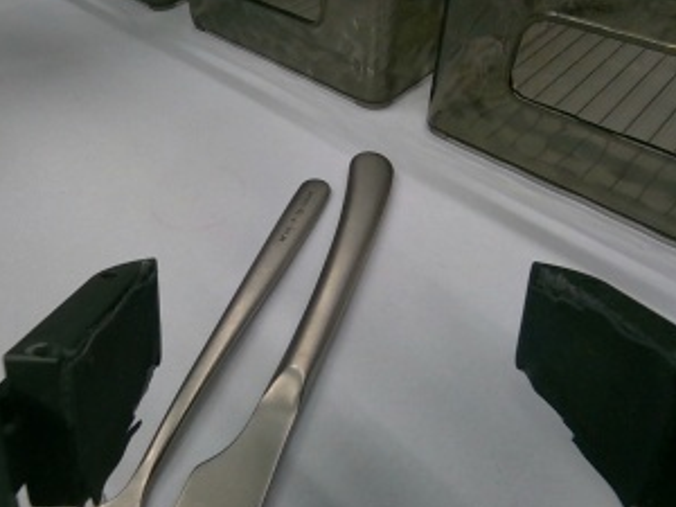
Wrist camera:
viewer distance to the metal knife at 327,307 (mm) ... 160
